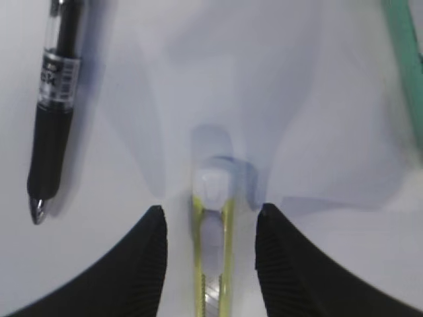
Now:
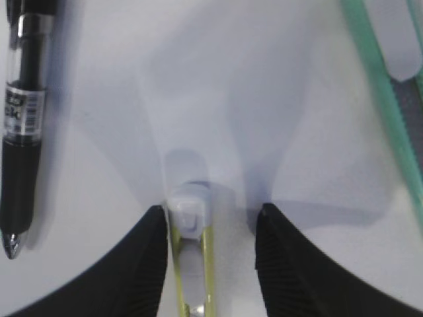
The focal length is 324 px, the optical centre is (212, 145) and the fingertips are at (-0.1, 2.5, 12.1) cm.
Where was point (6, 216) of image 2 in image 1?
[34, 181]
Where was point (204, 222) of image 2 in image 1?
[226, 195]
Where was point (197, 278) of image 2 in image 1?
[216, 250]
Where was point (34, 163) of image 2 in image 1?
[65, 130]
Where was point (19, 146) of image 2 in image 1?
[52, 112]
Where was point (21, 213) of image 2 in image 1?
[49, 179]
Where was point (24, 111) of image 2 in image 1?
[60, 78]
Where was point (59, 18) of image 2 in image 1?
out of view
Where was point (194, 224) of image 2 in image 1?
[217, 196]
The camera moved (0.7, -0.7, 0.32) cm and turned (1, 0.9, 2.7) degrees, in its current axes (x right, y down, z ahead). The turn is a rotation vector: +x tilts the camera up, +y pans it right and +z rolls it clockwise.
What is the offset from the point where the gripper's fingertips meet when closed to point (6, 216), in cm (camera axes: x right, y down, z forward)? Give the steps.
Same point in image 1: (34, 181)
Lens distortion: small
With the camera's turn undone = (34, 181) rotated by (-1, -0.9, -2.7) degrees = (29, 196)
Shift in x = 29 - 6 = 23 px
Pixels from centre = 29 - 212 = -183 px
Depth = (focal length * move right - pixels from centre * move ahead) / shift = (324 * 0.7 - (-183) * 0.32) / 23 = (226.8 - (-58.56)) / 23 = 285.36 / 23 = 12.4 cm
Right of the camera = (x - centre x) * depth / focal length = (6 - 212) * 12.4 / 324 = -7.9 cm
Down from the camera = (y - centre y) * depth / focal length = (216 - 145) * 12.4 / 324 = 2.7 cm
From the fingertips = (right, down, depth) - fingertips = (-7.9, 2.7, 12.4) - (-0.1, 2.5, 12.1) = (-7.8, 0.2, 0.3) cm
Between the fingers? no
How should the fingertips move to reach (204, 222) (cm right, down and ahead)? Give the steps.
Same point in image 1: (226, 195)
Lens distortion: small
With the camera's turn undone = (226, 195) rotated by (-1, -0.9, -2.7) degrees = (223, 200)
Shift in y = 200 - 222 = -22 px
Pixels from centre = 200 - 145 = 55 px
Depth = (focal length * move down - pixels from centre * move ahead) / shift = (324 * (-0.7) - 55 * 0.32) / (-22) = (-226.8 - 17.6) / (-22) = -244.4 / (-22) = 11.1 cm
Right of the camera = (x - centre x) * depth / focal length = (204 - 212) * 11.1 / 324 = -0.3 cm
Down from the camera = (y - centre y) * depth / focal length = (222 - 145) * 11.1 / 324 = 2.6 cm
From the fingertips = (right, down, depth) - fingertips = (-0.3, 2.6, 11.1) - (-0.1, 2.5, 12.1) = (-0.2, 0.1, -1.0) cm
Between the fingers? yes
